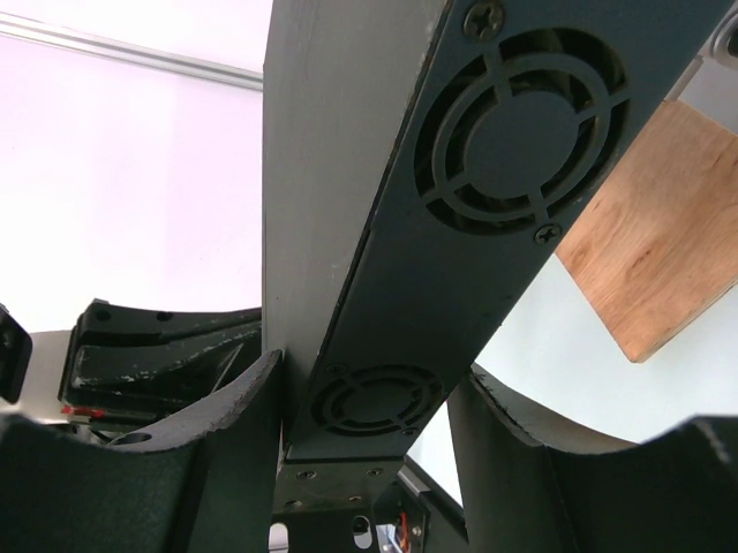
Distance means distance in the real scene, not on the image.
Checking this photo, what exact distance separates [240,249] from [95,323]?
701 millimetres

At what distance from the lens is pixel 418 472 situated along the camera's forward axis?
0.714m

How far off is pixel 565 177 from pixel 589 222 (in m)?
0.378

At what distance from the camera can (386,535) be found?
0.752 meters

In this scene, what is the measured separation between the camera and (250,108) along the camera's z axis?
93.6 centimetres

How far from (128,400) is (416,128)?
0.252 meters

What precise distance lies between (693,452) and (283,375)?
106mm

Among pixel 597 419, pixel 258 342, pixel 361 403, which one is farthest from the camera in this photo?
pixel 597 419

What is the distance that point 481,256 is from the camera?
3.55 inches

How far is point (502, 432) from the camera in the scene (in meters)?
0.086

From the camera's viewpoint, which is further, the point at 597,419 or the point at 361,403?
the point at 597,419

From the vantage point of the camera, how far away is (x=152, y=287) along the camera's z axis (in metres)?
0.887

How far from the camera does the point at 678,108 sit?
0.345 meters

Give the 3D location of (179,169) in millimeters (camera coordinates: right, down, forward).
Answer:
(-389, -218, 894)

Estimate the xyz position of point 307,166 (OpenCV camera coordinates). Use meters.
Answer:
(-0.021, -0.036, 0.143)

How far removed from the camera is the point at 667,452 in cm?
4.0

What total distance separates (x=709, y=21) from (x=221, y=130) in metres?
0.964

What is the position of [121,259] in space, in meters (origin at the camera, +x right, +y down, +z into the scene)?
(-0.489, -0.038, 0.866)

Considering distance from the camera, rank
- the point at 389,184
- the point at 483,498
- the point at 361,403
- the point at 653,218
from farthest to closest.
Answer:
the point at 653,218, the point at 361,403, the point at 483,498, the point at 389,184

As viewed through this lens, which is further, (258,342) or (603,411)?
(603,411)

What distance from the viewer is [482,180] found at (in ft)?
0.255

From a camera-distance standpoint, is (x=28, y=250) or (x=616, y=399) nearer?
(x=616, y=399)

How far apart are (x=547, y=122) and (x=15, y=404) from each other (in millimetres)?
304
